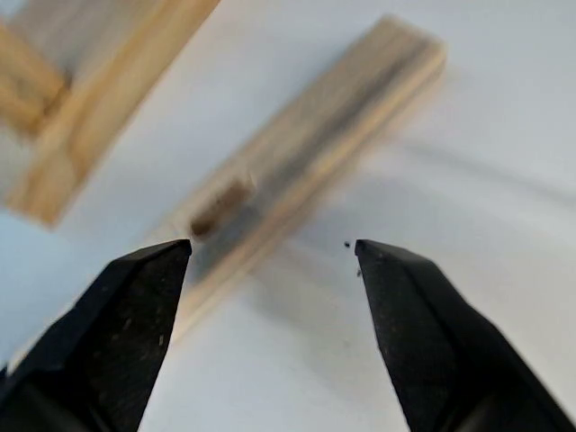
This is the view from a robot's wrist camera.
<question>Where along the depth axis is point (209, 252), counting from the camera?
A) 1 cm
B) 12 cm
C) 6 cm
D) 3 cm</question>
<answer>B</answer>
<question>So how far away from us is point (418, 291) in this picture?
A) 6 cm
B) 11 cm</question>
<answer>A</answer>
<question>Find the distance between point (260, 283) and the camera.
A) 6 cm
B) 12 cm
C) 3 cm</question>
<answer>B</answer>
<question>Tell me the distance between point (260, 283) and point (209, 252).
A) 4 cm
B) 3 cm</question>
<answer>B</answer>
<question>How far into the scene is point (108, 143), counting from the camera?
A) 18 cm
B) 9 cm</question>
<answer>A</answer>
